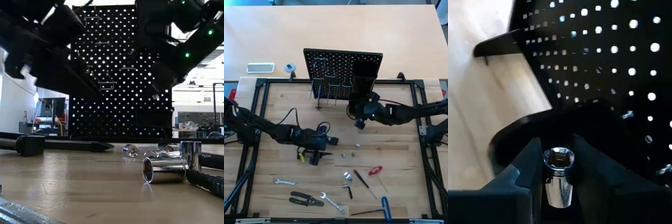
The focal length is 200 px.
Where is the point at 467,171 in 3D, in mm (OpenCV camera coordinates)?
(-98, 62, 201)

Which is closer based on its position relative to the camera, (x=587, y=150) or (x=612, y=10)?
(x=587, y=150)

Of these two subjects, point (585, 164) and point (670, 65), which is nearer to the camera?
point (585, 164)

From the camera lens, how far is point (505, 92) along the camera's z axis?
0.903 ft

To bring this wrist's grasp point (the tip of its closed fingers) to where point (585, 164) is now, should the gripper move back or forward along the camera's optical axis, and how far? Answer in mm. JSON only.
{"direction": "back", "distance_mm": 30}

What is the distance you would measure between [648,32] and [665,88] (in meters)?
0.041

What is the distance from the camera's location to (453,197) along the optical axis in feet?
0.107

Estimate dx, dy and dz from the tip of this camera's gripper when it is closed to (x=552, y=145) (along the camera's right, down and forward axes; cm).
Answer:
(-0.5, 0.7, 4.9)

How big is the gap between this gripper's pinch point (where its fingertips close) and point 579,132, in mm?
64

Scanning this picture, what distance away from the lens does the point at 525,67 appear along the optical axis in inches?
12.48

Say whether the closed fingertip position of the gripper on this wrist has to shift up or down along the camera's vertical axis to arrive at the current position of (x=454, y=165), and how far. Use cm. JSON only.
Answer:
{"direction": "down", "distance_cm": 3.8}

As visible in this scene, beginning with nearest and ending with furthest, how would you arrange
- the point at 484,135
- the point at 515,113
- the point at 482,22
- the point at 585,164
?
the point at 585,164 < the point at 484,135 < the point at 515,113 < the point at 482,22

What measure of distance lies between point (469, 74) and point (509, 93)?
0.062m

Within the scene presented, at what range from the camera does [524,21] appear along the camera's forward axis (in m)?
0.289

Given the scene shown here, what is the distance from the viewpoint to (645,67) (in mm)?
159

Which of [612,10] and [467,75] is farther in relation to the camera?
[467,75]

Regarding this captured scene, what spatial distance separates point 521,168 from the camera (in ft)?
0.229

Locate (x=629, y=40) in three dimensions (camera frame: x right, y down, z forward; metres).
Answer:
(0.054, -0.056, 0.164)

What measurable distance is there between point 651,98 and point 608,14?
7.7 centimetres

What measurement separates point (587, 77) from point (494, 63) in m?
0.156

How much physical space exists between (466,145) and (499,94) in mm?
84

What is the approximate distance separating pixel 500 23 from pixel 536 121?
28.2 cm

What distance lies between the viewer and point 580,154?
3.38 inches

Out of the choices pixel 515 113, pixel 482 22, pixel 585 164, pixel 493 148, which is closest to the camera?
pixel 585 164

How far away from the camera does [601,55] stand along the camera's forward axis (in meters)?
0.191

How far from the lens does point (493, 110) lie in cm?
25.2

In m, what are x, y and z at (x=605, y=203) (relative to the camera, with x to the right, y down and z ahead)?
(0.014, 0.028, 0.064)
